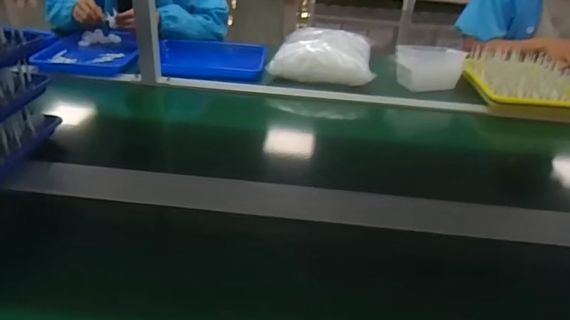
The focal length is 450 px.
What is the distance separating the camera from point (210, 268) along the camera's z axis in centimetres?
80.6

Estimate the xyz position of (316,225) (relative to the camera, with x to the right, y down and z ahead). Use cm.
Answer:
(5.8, 12.0, 81.2)

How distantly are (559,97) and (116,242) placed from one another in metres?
1.01

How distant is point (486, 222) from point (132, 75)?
867 millimetres

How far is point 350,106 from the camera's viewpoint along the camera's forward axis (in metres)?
1.17

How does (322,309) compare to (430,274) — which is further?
(322,309)

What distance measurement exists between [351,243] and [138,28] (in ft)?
2.28

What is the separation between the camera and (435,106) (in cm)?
118.9

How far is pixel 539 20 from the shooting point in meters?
1.38

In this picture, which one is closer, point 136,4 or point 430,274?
point 430,274

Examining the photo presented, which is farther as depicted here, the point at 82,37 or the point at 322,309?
the point at 82,37

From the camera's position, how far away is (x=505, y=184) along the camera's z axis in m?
1.77

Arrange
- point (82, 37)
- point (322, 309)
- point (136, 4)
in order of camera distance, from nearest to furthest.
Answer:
1. point (322, 309)
2. point (136, 4)
3. point (82, 37)

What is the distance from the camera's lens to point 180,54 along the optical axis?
1.31 meters

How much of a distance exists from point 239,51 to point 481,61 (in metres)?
0.67

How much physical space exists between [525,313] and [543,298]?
1.35 inches

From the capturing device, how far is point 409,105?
1204 millimetres

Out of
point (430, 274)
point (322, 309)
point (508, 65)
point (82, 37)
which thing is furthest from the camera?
point (82, 37)

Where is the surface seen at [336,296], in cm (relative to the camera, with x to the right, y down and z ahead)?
(9.0, 23.8, 77.6)

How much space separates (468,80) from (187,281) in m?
0.85

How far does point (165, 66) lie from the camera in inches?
51.19

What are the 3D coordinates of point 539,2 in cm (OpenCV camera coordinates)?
(76.9, -47.8, 134.8)

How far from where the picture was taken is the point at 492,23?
140.7 cm
